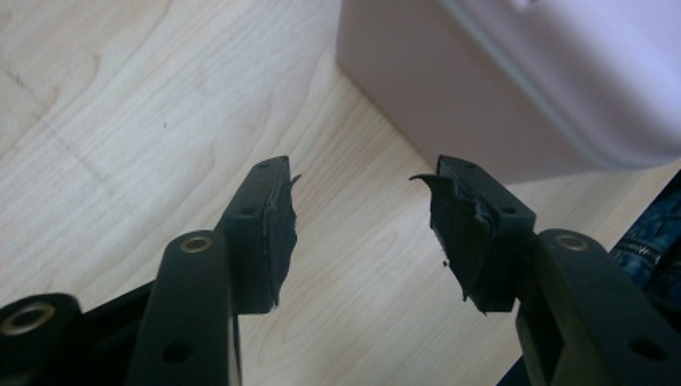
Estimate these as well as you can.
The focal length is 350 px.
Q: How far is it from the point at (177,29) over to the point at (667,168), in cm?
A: 39 centimetres
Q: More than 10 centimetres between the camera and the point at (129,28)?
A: Yes
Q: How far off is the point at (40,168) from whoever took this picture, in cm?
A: 22 centimetres
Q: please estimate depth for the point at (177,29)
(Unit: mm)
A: 240 millimetres
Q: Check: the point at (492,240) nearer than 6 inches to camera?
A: Yes
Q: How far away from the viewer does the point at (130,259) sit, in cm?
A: 23 centimetres
